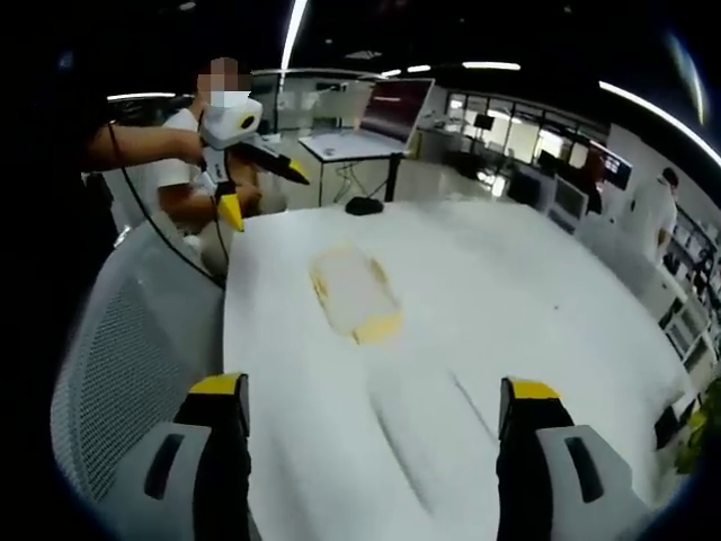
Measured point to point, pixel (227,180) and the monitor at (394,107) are 62.2 centimetres apart.
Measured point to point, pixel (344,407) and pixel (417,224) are 46.3 centimetres apart.
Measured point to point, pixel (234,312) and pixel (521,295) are 50.7 centimetres apart.
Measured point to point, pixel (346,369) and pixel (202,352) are 19.0 centimetres apart.
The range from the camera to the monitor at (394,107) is 62.9 centimetres.
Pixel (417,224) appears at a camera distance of 57.8 centimetres.
